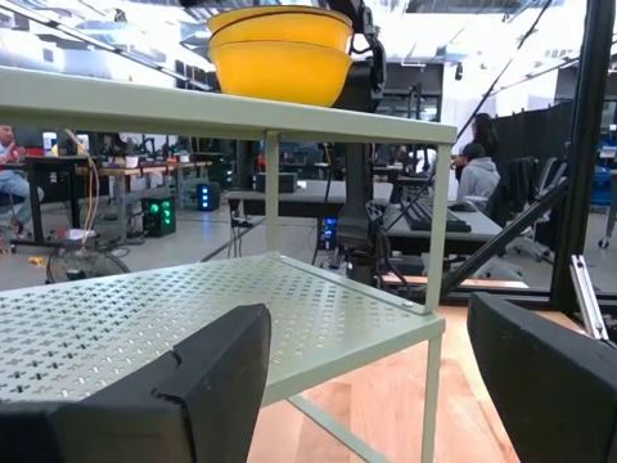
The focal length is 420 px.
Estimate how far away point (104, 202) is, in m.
3.849
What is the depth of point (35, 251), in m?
3.758
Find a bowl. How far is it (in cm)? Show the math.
Position in the image: (282, 71)
Edge pixels: (213, 62), (345, 79)
Apparent size = √((345 - 213)² + (79 - 62)²) = 133 px
Actual size ≈ 10.7 cm
Distance from the camera = focal length × actual size / apparent size = 420 × 10.7 / 133 = 33.8 cm
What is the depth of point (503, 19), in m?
3.916
